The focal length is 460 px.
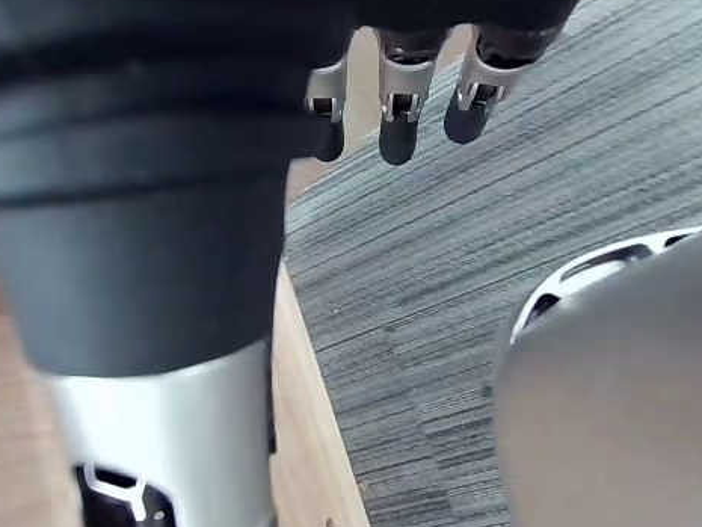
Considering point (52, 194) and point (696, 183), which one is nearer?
point (52, 194)

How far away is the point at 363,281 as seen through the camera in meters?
0.652

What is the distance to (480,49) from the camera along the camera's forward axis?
0.128m

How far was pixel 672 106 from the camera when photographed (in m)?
0.524

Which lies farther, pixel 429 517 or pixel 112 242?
pixel 429 517

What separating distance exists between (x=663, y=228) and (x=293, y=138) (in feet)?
1.933

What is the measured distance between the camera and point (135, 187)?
4.4 centimetres

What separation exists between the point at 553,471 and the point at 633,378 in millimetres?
37

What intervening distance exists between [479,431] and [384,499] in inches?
6.47

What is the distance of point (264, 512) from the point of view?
0.219 ft

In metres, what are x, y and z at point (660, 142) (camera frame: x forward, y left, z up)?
(0.526, -0.347, 0.136)

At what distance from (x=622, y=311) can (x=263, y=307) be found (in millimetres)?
126

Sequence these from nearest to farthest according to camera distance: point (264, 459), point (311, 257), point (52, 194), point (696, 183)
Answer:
point (52, 194)
point (264, 459)
point (696, 183)
point (311, 257)

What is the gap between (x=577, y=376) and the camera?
0.143m

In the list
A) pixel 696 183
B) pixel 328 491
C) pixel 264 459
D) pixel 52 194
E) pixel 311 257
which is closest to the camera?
pixel 52 194

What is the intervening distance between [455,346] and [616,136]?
31.5 cm

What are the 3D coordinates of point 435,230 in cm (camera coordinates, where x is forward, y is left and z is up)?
(61.8, -11.3, 4.5)

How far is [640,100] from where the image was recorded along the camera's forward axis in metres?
0.535

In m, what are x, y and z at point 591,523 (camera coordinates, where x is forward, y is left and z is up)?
(0.131, -0.067, -0.073)

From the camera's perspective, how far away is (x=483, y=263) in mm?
592

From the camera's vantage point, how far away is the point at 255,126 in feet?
0.161

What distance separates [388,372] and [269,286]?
593 millimetres

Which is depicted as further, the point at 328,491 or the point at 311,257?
the point at 311,257
